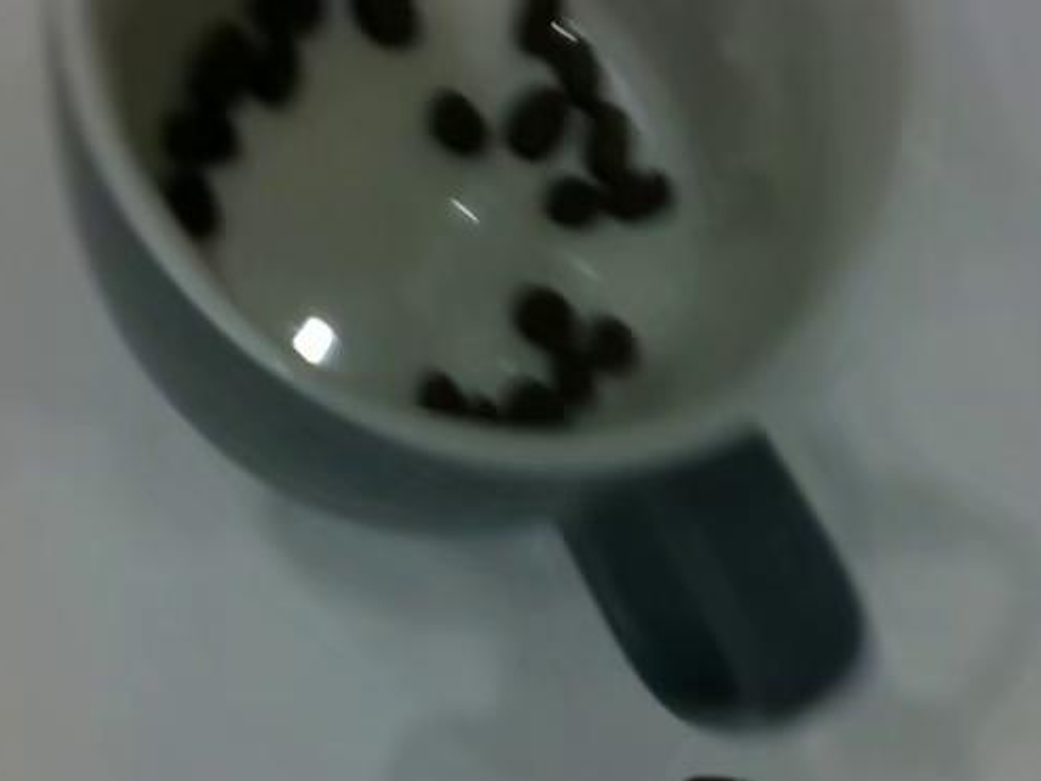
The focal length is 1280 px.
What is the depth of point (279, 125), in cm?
19.9
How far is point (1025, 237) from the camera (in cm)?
22.0
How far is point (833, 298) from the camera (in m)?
0.214
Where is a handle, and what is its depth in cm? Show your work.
Location: (714, 570)
Endpoints: (666, 476), (786, 716)
Apparent size = √((786 - 666)² + (716 - 476)²) = 268 px
Physical size ≈ 4.4 cm
Depth = focal length · physical size / apparent size = 1280 · 4.4 / 268 = 21.0 cm
